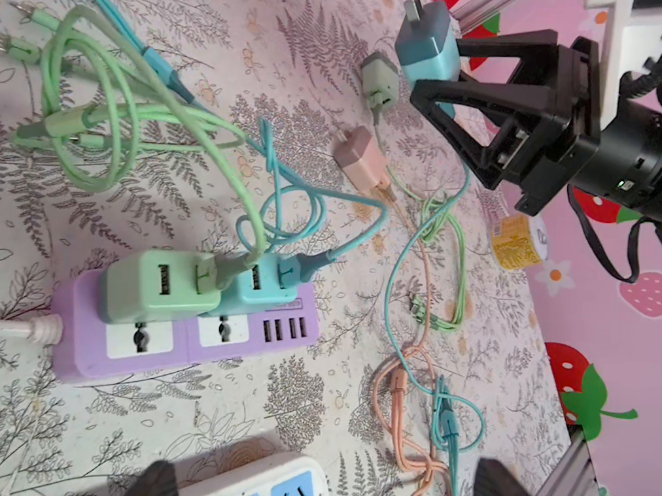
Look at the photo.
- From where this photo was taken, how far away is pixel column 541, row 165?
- 26 centimeters.
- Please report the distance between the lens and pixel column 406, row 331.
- 45 centimeters.
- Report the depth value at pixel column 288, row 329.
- 30 centimeters.
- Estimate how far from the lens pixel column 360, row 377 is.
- 39 centimeters.
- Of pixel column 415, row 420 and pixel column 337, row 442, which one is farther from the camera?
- Pixel column 415, row 420.
